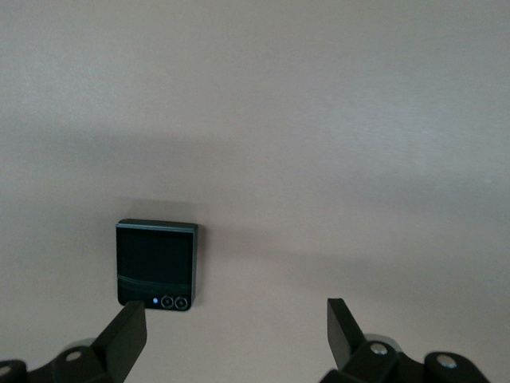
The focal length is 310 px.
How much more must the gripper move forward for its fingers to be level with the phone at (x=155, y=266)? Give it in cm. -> Approximately 11.3 cm.
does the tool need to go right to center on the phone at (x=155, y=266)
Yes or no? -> No.
